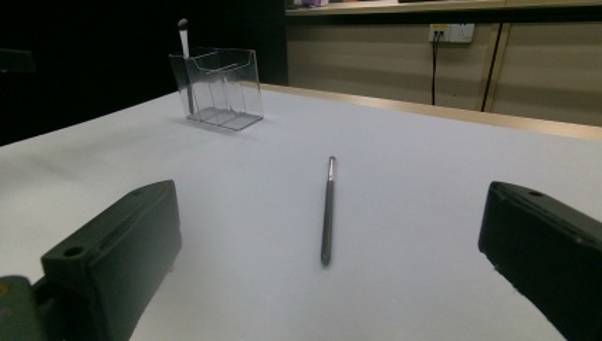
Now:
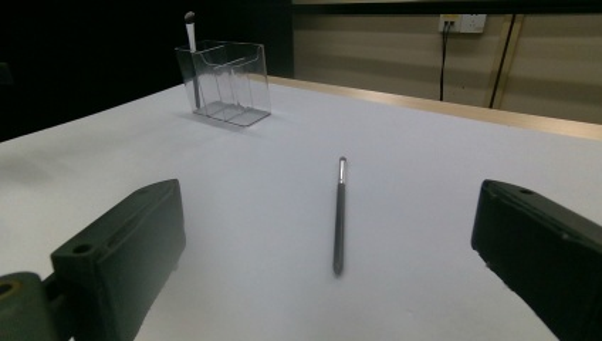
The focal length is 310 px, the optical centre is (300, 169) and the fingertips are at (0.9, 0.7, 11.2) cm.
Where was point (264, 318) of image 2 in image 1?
[254, 310]
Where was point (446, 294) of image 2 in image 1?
[437, 284]
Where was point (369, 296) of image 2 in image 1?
[357, 285]
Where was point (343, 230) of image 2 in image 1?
[331, 224]
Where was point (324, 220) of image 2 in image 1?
[313, 216]
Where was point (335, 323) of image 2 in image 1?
[323, 311]
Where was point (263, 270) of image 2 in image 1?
[253, 264]
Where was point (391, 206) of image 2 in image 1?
[380, 202]
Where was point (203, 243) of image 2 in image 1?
[197, 241]
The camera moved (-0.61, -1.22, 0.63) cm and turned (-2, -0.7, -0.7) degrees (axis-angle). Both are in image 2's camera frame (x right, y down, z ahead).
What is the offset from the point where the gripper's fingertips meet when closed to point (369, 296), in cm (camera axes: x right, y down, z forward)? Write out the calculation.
Same point in image 1: (357, 285)
Lens distortion: small
Without the rotation = (357, 285) rotated by (2, 0.7, 0.7) degrees = (359, 274)
Shift in y = 274 - 296 = -22 px
Pixels from centre = 274 - 169 = 105 px
Depth = (focal length * move down - pixels from centre * move ahead) / shift = (310 * (-1.22) - 105 * 0.63) / (-22) = (-378.2 - 66.15) / (-22) = -444.35 / (-22) = 20.2 cm
Right of the camera = (x - centre x) * depth / focal length = (369 - 300) * 20.2 / 310 = 4.5 cm
Down from the camera = (y - centre y) * depth / focal length = (296 - 169) * 20.2 / 310 = 8.3 cm
Offset = (right, down, depth) - fingertips = (4.5, 8.3, 20.2) - (0.9, 0.7, 11.2) = (3.6, 7.6, 9.0) cm
Between the fingers? no
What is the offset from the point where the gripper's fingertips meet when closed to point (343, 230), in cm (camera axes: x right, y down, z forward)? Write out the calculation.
Same point in image 1: (331, 224)
Lens distortion: small
Without the rotation = (331, 224) rotated by (2, 0.7, 0.7) degrees = (334, 213)
Shift in y = 213 - 230 = -17 px
Pixels from centre = 213 - 169 = 44 px
Depth = (focal length * move down - pixels from centre * move ahead) / shift = (310 * (-1.22) - 44 * 0.63) / (-17) = (-378.2 - 27.72) / (-17) = -405.92 / (-17) = 23.9 cm
Right of the camera = (x - centre x) * depth / focal length = (343 - 300) * 23.9 / 310 = 3.3 cm
Down from the camera = (y - centre y) * depth / focal length = (230 - 169) * 23.9 / 310 = 4.7 cm
Offset = (right, down, depth) - fingertips = (3.3, 4.7, 23.9) - (0.9, 0.7, 11.2) = (2.4, 4.0, 12.7) cm
Between the fingers? no
